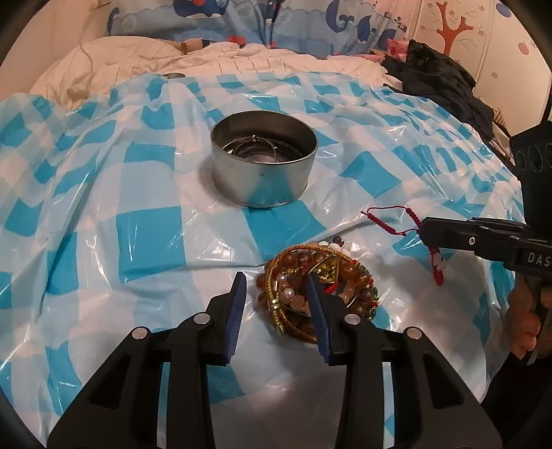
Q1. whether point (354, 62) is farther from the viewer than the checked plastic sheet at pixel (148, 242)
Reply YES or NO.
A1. YES

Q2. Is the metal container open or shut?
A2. Open

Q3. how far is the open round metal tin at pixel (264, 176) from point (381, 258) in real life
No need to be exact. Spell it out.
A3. five inches

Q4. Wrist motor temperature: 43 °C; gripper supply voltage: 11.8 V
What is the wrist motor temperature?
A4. 43 °C

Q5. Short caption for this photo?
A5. Gripper over a pile of jewellery

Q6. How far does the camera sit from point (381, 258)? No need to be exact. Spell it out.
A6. seven inches

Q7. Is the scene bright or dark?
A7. Brightly lit

